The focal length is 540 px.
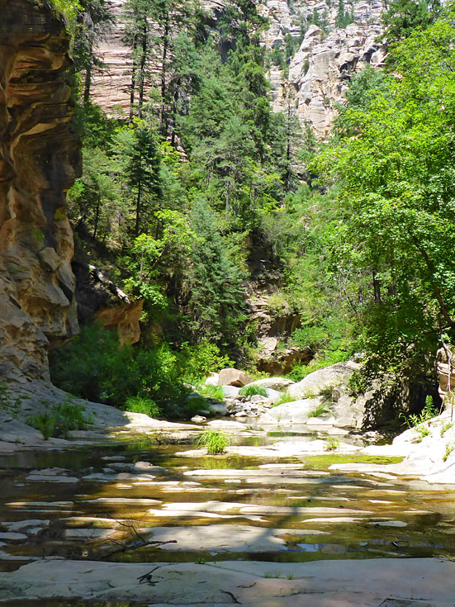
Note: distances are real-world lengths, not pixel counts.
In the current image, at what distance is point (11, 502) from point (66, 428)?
6.94 meters

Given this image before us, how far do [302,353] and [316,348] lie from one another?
5.58ft

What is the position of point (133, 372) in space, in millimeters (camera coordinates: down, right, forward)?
(2206, -3003, 17642)

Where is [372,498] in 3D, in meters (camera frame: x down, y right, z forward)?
(1.80, 1.35, 4.89)

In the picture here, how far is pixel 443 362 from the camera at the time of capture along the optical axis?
35.6 ft

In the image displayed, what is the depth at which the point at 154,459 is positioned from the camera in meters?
7.64

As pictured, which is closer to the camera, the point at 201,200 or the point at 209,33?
the point at 201,200

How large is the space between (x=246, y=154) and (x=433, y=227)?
29783mm

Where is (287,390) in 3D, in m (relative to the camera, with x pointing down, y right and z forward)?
(3.59, 2.52, 22.15)

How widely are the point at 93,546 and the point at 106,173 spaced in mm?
23083

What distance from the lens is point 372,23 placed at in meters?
74.8

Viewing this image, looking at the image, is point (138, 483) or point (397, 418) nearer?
point (138, 483)

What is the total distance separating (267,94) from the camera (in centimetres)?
4929

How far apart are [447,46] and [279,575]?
21.2 m

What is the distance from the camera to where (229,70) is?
147ft

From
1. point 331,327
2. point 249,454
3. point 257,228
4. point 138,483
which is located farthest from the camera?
point 257,228

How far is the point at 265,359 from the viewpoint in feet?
109

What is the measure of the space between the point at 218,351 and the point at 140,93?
66.4ft

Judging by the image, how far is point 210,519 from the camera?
3.87m

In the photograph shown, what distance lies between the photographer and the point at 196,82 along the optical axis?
40.6 metres

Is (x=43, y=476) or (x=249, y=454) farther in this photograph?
(x=249, y=454)

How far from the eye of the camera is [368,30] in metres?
74.0

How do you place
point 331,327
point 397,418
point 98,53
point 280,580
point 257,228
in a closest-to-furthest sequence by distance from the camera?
point 280,580 < point 397,418 < point 331,327 < point 257,228 < point 98,53
